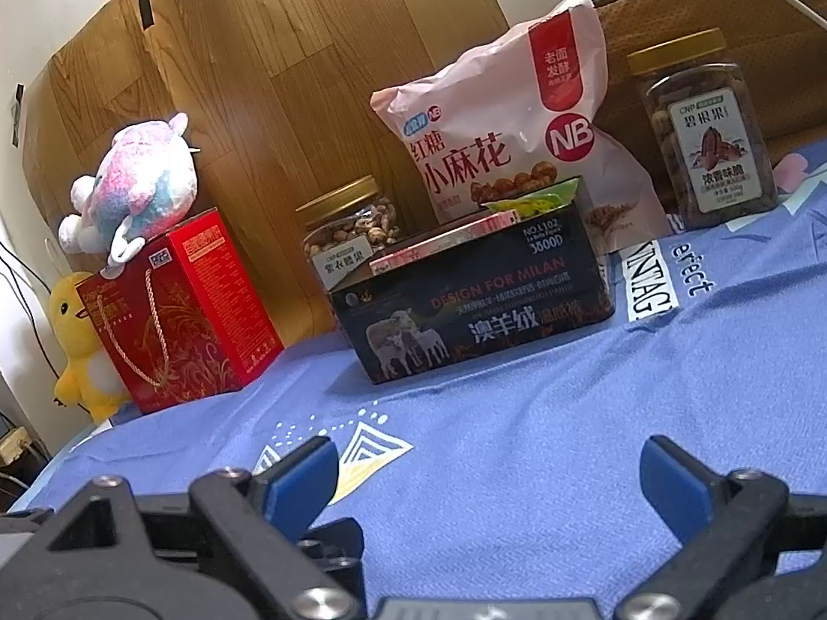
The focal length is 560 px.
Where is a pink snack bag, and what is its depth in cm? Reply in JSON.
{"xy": [501, 130], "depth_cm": 48.2}
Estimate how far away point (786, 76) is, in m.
0.47
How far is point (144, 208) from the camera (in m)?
0.52
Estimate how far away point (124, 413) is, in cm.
62.7
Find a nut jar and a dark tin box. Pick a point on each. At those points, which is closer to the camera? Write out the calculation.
Nut jar: pixel (344, 229), depth ≈ 53.8 cm
Dark tin box: pixel (478, 310), depth ≈ 39.9 cm
Comparison: 39.9 < 53.8
Answer: dark tin box
